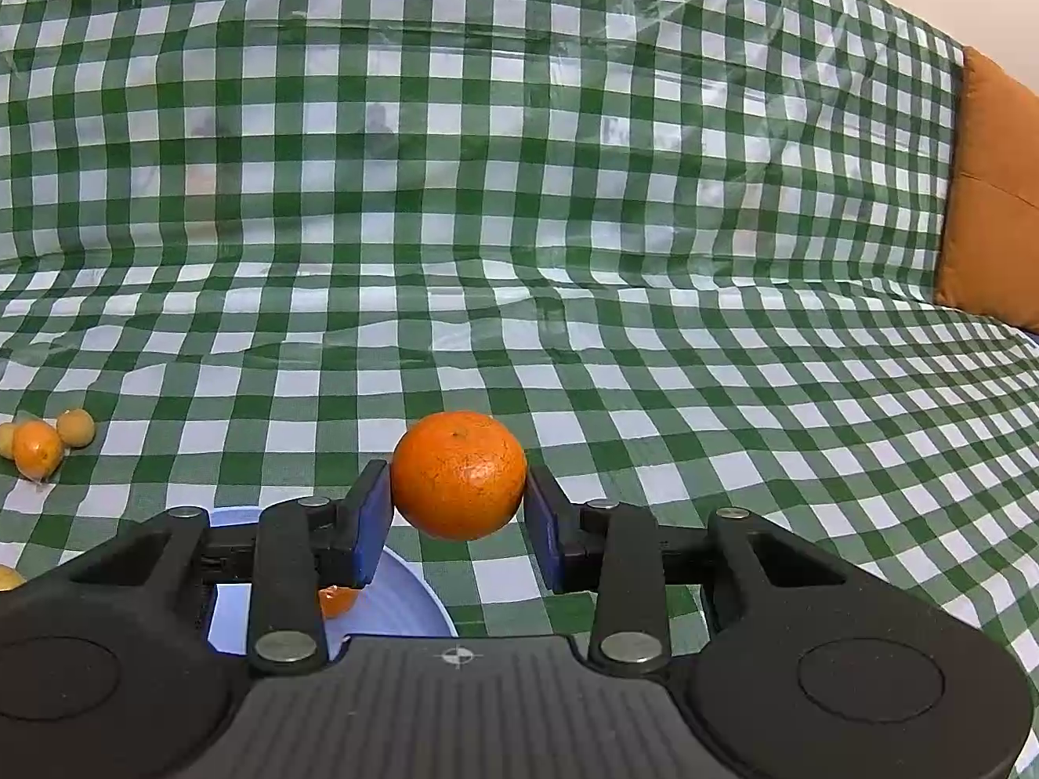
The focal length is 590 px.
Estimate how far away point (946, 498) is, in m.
0.361
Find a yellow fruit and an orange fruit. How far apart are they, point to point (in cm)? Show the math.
Yellow fruit: pixel (74, 427), depth ≈ 33.8 cm
Orange fruit: pixel (457, 469), depth ≈ 13.5 cm
Difference across the image ≈ 26.5 cm
Depth difference = 33.8 − 13.5 = 20.3 cm
Straight-line distance = √(difference across the image² + depth difference²) = √(26.5² + 20.3²) = 33.4 cm
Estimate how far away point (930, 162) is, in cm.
65.1
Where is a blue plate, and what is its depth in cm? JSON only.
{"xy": [396, 603], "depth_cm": 27.0}
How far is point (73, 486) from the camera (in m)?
0.317
